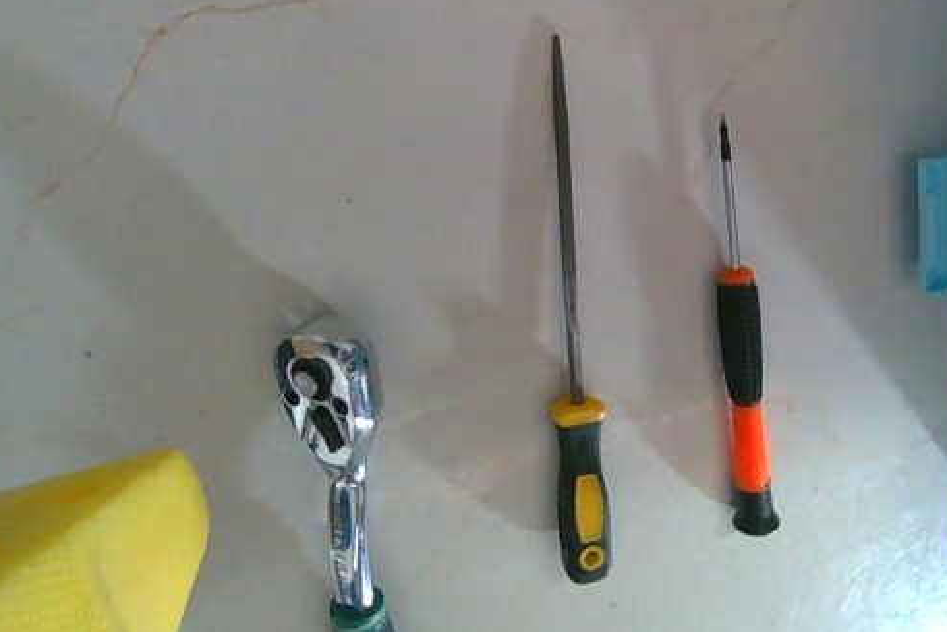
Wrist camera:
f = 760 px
**Question:** A person stands opposite the camera, facing it. Is 'reach left from the yellow-black screwdriver seen at (576, 412)' the right advice for getting the orange-black screwdriver seen at (739, 323)?
**Answer:** yes

**Question:** Would nudging the orange-black screwdriver seen at (739, 323) leftward in the camera's view give it more room from the yellow-black handle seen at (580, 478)?
**Answer:** no

